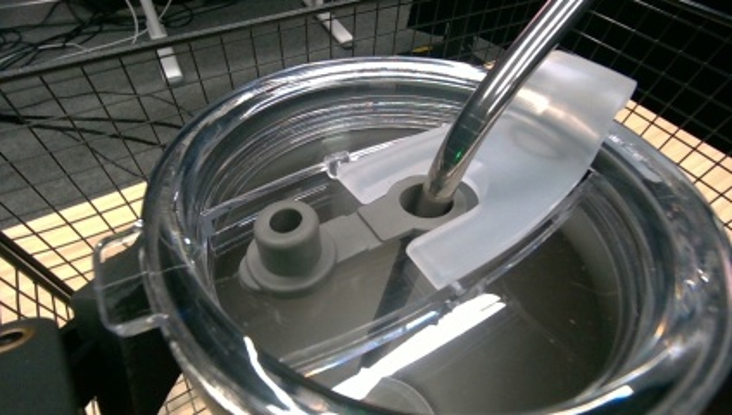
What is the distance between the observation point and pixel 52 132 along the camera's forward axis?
4.103 ft

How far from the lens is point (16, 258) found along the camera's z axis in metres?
0.16

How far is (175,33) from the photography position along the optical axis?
1690 mm

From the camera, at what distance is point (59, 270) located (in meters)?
0.26

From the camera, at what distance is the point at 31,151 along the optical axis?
1.19m

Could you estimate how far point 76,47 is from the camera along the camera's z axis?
60.92 inches

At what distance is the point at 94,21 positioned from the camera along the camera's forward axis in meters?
1.67

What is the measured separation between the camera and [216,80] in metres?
1.50

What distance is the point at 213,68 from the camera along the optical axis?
1.55 m
